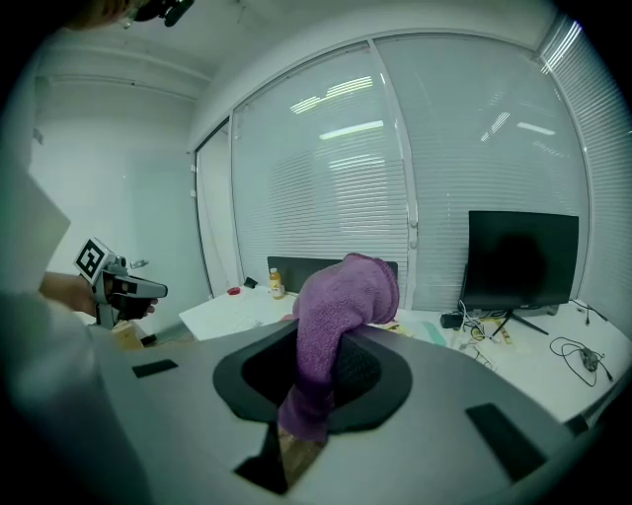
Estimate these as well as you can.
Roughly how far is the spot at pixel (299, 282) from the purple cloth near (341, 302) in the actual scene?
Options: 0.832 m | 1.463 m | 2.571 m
0.832 m
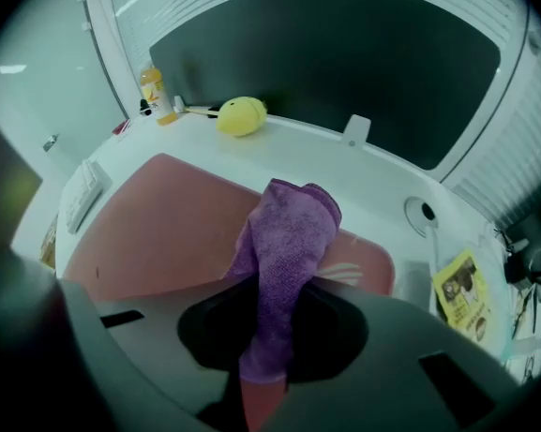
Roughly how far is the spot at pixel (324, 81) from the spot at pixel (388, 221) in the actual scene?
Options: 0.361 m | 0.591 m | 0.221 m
0.221 m
